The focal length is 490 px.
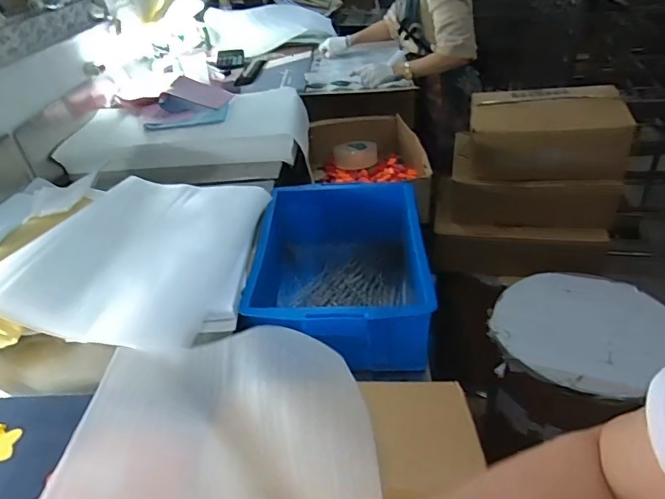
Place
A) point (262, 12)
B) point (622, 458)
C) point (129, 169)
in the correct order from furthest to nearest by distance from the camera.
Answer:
1. point (262, 12)
2. point (129, 169)
3. point (622, 458)

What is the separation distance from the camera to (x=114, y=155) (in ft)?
3.930

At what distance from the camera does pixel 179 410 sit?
21.93 inches

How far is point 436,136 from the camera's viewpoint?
5.704ft

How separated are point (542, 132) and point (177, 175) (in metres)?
0.945

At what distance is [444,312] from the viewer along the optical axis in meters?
1.605

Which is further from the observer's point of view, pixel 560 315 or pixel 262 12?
pixel 262 12

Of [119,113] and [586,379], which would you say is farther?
[119,113]

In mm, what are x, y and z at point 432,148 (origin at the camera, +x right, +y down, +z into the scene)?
(348, -356, 1738)

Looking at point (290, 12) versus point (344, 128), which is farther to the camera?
point (290, 12)

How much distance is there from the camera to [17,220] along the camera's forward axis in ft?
2.878

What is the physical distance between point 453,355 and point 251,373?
115.1 cm

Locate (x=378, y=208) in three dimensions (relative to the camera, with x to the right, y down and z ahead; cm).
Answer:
(9.9, -8.9, 107.1)

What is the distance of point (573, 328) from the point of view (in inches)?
44.22

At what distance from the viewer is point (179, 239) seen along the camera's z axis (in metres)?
0.847

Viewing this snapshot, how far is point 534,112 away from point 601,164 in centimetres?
20.9

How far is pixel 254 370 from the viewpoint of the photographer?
1.999 feet

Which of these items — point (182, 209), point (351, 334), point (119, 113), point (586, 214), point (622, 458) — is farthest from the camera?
point (586, 214)

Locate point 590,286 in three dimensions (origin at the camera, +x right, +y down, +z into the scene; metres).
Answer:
(0.610, 0.087, 1.199)

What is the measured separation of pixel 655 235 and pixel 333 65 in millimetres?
1405

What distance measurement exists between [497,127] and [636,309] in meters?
0.532

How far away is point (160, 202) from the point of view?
0.952 m

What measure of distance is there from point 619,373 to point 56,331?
40.42 inches
